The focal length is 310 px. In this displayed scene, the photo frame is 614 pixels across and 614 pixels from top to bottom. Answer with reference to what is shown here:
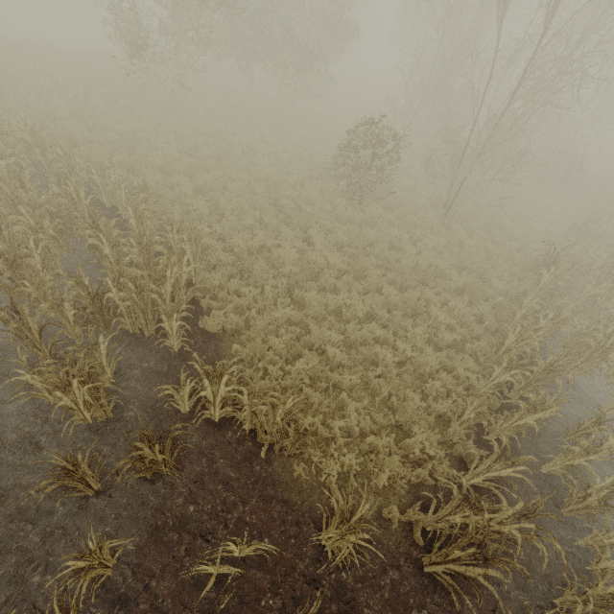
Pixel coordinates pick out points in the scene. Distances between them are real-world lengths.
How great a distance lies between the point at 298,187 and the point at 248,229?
396cm

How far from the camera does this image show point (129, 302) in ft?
18.9

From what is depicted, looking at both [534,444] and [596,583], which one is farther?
[534,444]

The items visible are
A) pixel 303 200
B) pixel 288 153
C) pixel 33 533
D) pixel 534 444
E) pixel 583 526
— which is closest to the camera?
pixel 33 533

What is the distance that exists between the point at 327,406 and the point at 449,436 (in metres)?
2.64

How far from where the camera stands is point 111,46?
24.8 meters

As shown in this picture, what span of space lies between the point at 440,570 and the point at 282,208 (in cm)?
1081

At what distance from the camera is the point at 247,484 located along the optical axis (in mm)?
5133

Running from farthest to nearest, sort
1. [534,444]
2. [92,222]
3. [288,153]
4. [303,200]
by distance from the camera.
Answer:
[288,153] → [303,200] → [92,222] → [534,444]

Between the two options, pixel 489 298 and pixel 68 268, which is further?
pixel 489 298

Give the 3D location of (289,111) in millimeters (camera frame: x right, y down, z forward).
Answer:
(-1213, -13345, 20984)

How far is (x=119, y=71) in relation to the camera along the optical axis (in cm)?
1884

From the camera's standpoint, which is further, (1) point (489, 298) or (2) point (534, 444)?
(1) point (489, 298)

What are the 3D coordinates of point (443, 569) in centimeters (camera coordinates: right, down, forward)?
(197, 377, 441)

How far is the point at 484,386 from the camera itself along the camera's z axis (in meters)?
7.16

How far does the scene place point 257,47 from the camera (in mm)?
16641

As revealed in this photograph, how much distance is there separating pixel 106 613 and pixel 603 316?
13.1 meters

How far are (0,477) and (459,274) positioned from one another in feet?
40.1

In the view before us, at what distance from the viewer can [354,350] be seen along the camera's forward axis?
759 centimetres

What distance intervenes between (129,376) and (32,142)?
8.98m

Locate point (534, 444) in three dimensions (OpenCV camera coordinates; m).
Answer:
(5.10, 3.08, 6.88)

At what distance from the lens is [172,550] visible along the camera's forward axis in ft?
14.3
